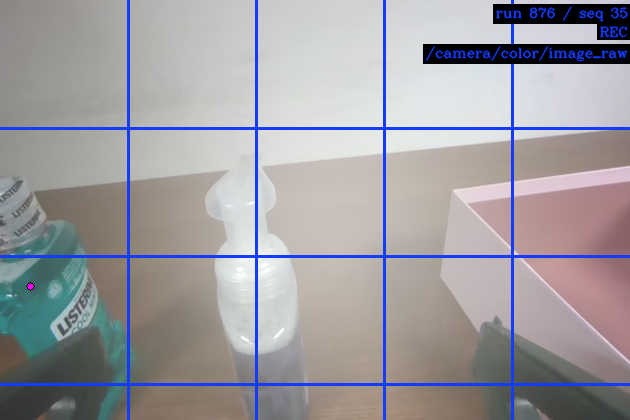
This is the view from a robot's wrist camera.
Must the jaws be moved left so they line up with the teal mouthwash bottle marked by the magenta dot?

Yes.

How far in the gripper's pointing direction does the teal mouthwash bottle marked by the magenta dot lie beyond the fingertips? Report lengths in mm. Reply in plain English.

Counting only the direction the gripper points, the teal mouthwash bottle marked by the magenta dot is ahead of the jaw tips by 96 mm.

